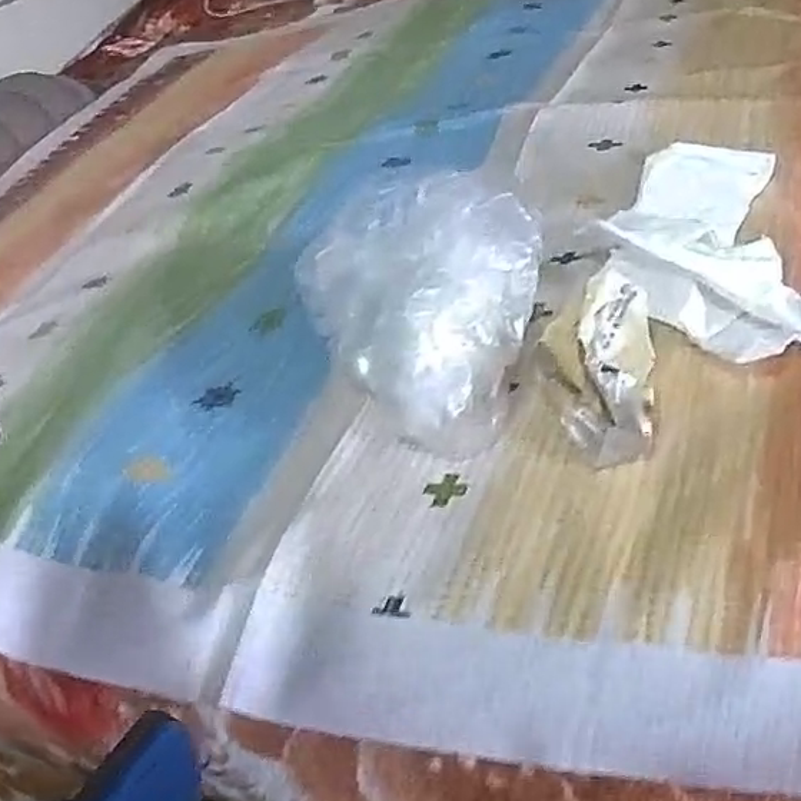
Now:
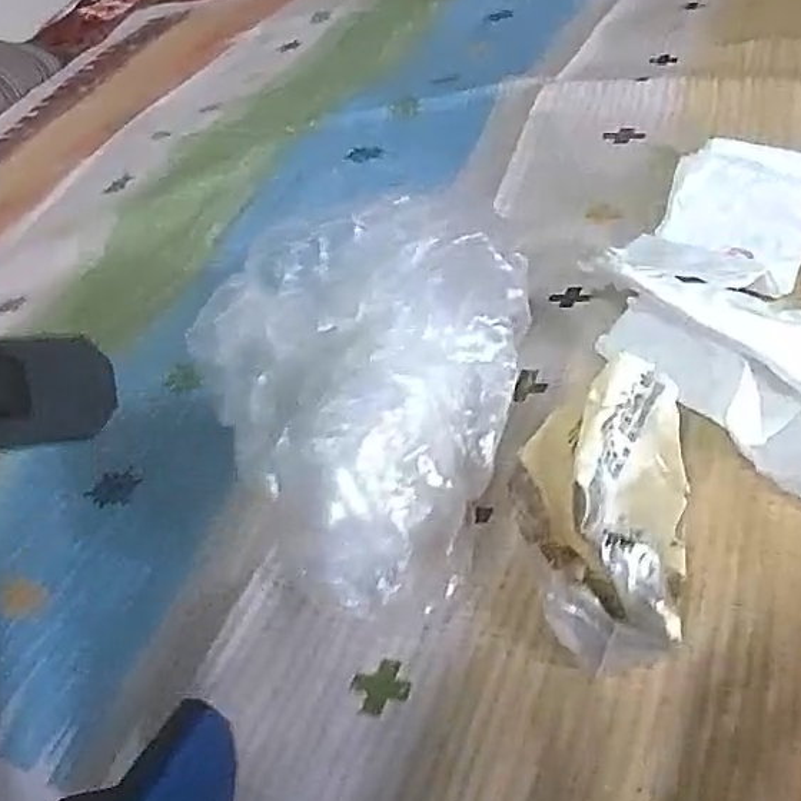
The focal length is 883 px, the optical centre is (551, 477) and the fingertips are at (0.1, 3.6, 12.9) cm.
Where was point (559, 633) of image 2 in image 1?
[571, 434]
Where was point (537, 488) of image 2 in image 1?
[552, 353]
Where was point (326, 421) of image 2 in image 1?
[409, 312]
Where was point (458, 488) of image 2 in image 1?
[498, 355]
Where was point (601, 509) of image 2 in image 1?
[596, 355]
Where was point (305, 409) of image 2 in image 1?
[391, 308]
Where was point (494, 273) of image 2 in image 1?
[520, 221]
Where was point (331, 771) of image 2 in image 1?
[412, 542]
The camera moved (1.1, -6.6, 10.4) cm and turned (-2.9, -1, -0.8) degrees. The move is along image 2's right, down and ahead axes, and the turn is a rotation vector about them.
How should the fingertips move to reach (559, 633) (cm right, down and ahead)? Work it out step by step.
In image 1: (571, 434)
Lens distortion: small
With the camera's turn undone = (571, 434) rotated by (2.9, 1, 0.8) degrees = (587, 389)
Disparity in y = 389 - 633 = -244 px
Pixels from centre = 389 - 477 = -88 px
Depth = (focal length * move down - pixels from centre * move ahead) / disparity = (883 * (-6.6) - (-88) * 10.4) / (-244) = (-5827.8 - (-915.2)) / (-244) = -4912.6 / (-244) = 20.1 cm
Right of the camera = (x - centre x) * depth / focal length = (559 - 551) * 20.1 / 883 = 0.2 cm
Down from the camera = (y - centre y) * depth / focal length = (633 - 477) * 20.1 / 883 = 3.6 cm
From the fingertips = (right, down, depth) - fingertips = (0.2, 3.6, 20.1) - (0.1, 3.6, 12.9) = (0.1, 0.0, 7.2) cm
Would closing now pinch that exact spot? no
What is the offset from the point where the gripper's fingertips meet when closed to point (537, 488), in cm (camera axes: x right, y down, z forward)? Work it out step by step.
In image 1: (552, 353)
Lens distortion: small
With the camera's turn undone = (552, 353) rotated by (2.9, 1, 0.8) degrees = (570, 307)
Disparity in y = 307 - 488 = -181 px
Pixels from centre = 307 - 477 = -170 px
Depth = (focal length * move down - pixels from centre * move ahead) / disparity = (883 * (-6.6) - (-170) * 10.4) / (-181) = (-5827.8 - (-1768)) / (-181) = -4059.8 / (-181) = 22.4 cm
Right of the camera = (x - centre x) * depth / focal length = (537 - 551) * 22.4 / 883 = -0.4 cm
Down from the camera = (y - centre y) * depth / focal length = (488 - 477) * 22.4 / 883 = 0.3 cm
From the fingertips = (right, down, depth) - fingertips = (-0.4, 0.3, 22.4) - (0.1, 3.6, 12.9) = (-0.5, -3.3, 9.5) cm
Would closing now pinch that exact spot? no
